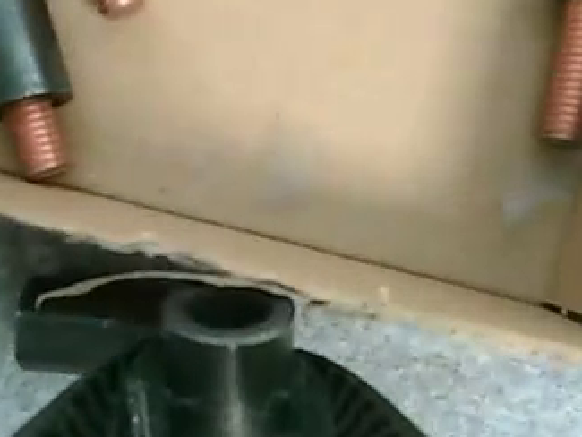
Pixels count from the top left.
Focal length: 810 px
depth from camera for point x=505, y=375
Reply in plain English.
Maybe 163 millimetres.
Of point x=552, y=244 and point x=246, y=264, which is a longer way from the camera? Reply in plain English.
The farther one is point x=552, y=244.
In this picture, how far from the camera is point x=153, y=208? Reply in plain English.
Its depth is about 161 millimetres.
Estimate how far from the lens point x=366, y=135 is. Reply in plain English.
The camera is 161 millimetres from point x=366, y=135.
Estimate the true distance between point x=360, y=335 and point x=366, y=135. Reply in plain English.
Straight line: 40 millimetres.
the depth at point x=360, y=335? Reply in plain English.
Approximately 163 millimetres.
